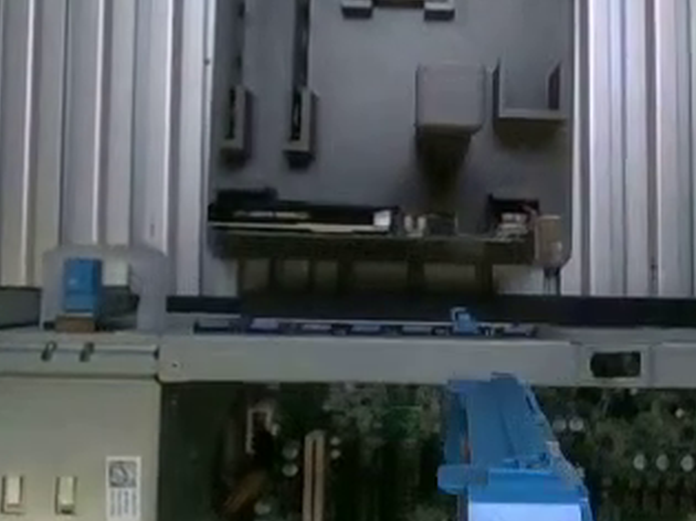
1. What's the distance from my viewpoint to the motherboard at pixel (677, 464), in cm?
46 cm
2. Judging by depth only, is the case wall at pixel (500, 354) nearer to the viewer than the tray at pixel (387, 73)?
yes
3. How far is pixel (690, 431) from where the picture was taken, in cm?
46 cm
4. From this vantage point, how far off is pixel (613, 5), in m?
0.49 m
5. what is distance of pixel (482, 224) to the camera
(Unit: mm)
477 mm
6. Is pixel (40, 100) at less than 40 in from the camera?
yes
